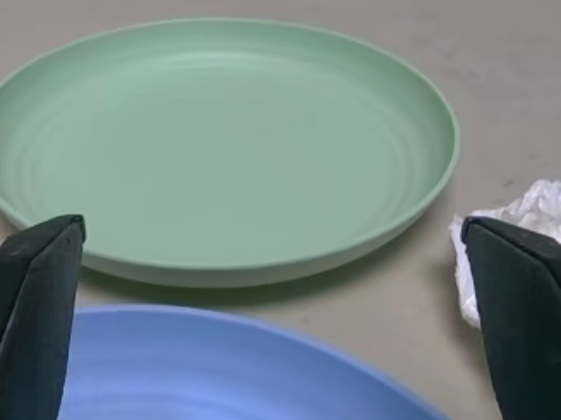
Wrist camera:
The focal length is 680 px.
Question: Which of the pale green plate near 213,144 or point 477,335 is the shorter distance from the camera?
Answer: Point 477,335.

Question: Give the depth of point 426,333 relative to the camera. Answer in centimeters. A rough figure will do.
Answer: About 23 cm.

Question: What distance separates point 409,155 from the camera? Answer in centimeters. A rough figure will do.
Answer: About 28 cm.

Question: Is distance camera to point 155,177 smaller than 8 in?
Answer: No.

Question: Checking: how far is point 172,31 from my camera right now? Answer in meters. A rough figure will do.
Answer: About 0.36 m.

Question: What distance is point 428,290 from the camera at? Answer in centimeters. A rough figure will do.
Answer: About 24 cm.

